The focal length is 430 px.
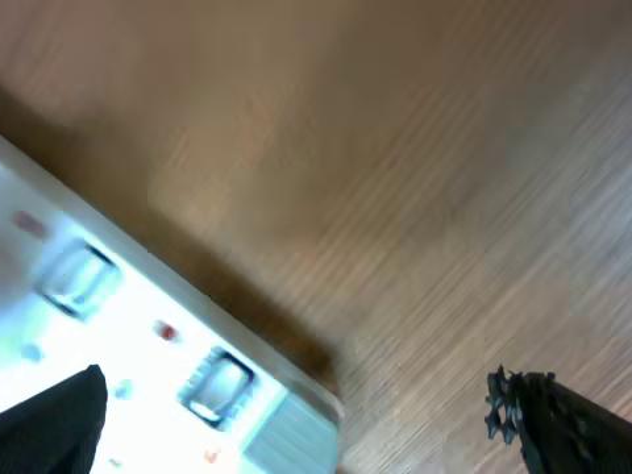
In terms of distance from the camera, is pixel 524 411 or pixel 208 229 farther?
pixel 208 229

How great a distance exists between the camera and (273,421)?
0.133 meters

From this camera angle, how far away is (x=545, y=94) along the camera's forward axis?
132 millimetres

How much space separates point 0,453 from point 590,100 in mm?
166

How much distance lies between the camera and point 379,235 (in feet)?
0.470

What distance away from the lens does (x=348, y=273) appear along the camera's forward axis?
0.480 ft

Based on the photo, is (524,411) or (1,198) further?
(1,198)

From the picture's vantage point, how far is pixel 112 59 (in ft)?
0.482

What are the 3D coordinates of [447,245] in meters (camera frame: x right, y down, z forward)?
(0.043, 0.003, 0.141)

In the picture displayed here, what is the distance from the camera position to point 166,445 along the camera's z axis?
133 millimetres

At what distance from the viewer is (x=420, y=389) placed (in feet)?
0.486

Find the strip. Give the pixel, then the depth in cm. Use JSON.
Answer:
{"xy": [66, 283], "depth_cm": 13.3}

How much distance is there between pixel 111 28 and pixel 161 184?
2.22 inches

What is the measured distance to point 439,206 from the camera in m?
0.140

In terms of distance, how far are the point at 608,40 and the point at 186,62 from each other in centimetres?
13.4

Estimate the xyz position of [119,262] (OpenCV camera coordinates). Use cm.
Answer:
(-6.2, 0.8, 13.5)

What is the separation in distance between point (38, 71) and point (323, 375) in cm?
14.9

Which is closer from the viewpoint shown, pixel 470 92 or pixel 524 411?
pixel 524 411
